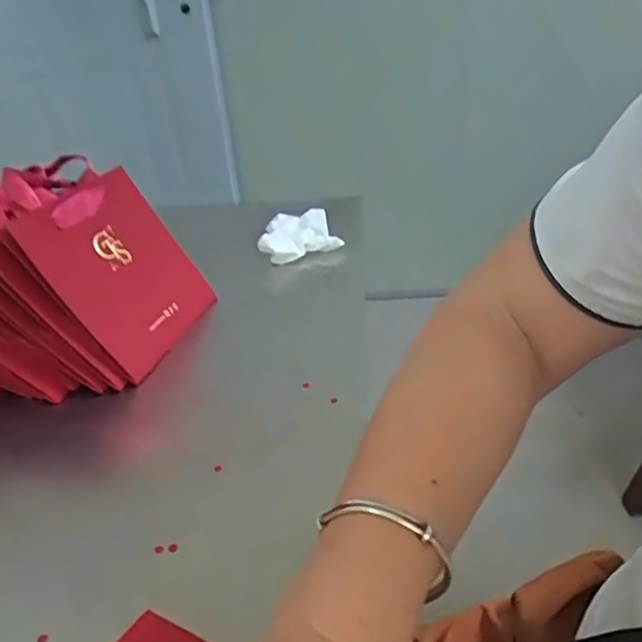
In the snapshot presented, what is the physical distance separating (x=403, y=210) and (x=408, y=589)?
58.9cm

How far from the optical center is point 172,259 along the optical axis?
0.543 m

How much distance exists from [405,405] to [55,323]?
26.8cm

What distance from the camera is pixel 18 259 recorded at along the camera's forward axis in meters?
0.427

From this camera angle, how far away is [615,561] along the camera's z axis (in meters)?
0.462

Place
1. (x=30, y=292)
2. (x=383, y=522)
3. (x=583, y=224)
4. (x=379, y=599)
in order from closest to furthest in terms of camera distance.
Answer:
(x=379, y=599) → (x=383, y=522) → (x=583, y=224) → (x=30, y=292)

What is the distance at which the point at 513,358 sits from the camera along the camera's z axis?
1.023 feet

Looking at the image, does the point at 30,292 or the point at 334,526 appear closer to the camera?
the point at 334,526

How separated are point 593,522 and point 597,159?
1236 mm

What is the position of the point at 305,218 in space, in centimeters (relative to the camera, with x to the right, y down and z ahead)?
(-1.7, -10.9, 67.6)

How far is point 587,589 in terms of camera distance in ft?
1.432

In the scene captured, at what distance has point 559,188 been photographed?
309 mm

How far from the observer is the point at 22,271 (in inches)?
16.87

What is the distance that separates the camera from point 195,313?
565 mm

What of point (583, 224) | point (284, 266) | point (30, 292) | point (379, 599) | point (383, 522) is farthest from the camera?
point (284, 266)

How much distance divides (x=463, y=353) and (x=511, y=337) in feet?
0.084

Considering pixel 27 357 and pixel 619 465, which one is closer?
pixel 27 357

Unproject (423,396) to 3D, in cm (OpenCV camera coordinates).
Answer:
(4.9, 3.7, 30.5)

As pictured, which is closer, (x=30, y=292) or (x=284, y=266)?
(x=30, y=292)

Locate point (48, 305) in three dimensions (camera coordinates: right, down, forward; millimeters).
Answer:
(-189, -11, 437)

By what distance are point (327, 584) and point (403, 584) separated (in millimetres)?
29

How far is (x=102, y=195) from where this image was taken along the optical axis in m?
0.500

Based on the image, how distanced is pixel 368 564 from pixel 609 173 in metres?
0.198
